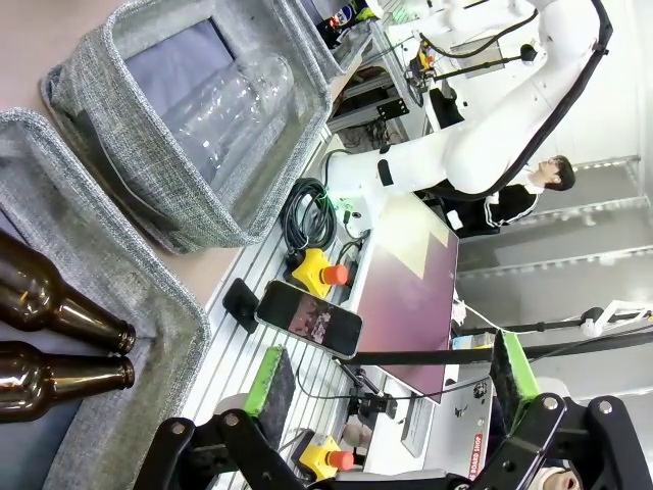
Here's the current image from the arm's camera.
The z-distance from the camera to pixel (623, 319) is 102.5 centimetres.
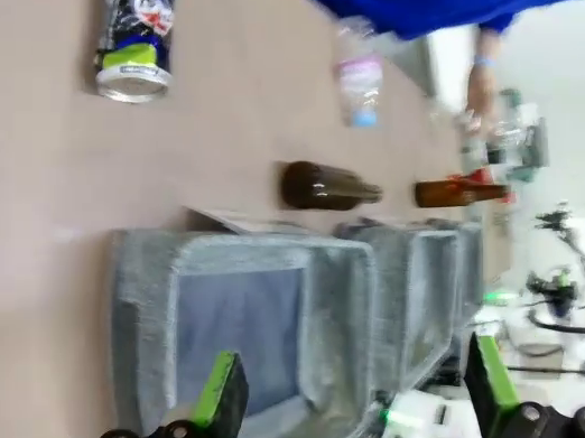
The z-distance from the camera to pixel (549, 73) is 259.8 centimetres.
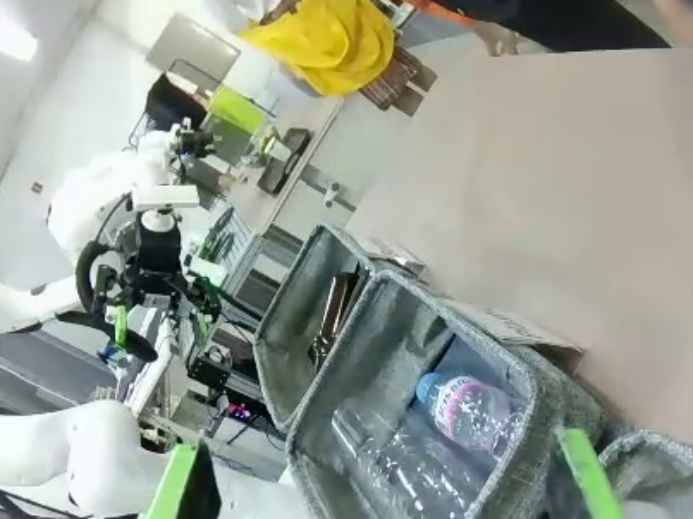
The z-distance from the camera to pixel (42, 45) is 411.1 centimetres.
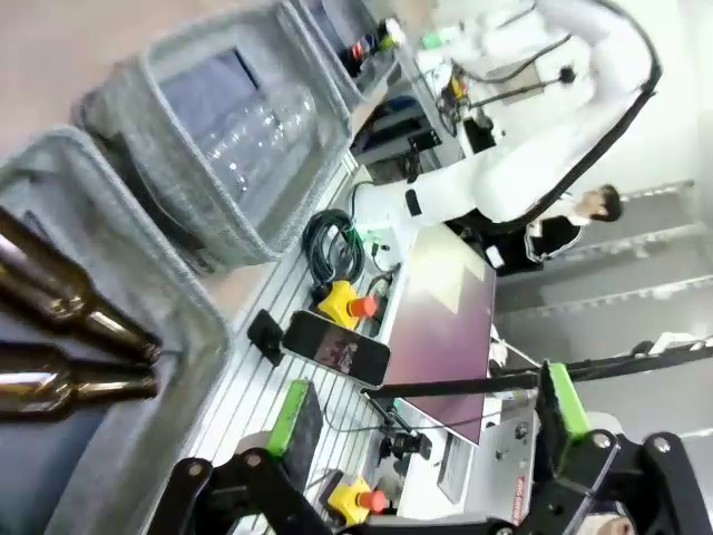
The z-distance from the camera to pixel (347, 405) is 76.2 centimetres.
